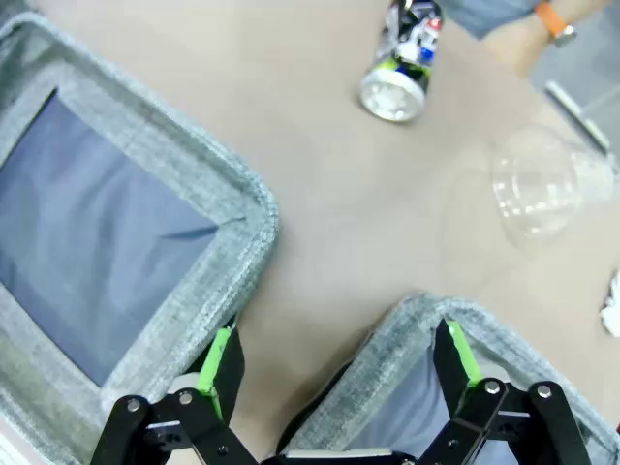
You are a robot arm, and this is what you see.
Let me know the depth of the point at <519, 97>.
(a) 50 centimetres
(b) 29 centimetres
(b)
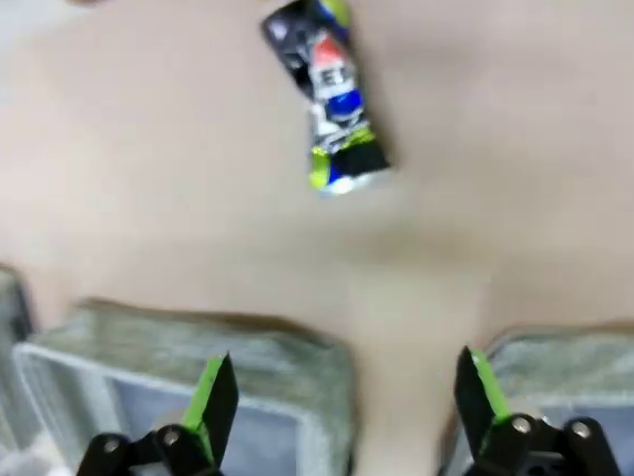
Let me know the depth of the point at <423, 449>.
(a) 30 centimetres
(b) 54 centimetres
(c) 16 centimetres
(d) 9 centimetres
(a)
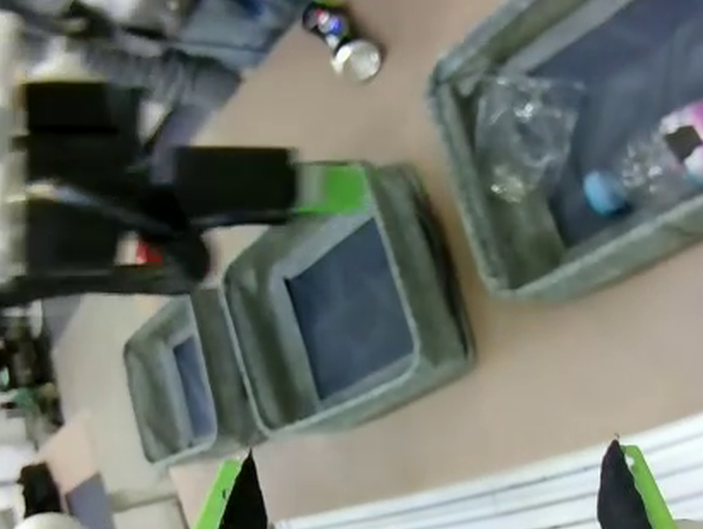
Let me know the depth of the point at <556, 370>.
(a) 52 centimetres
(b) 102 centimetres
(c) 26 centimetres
(a)
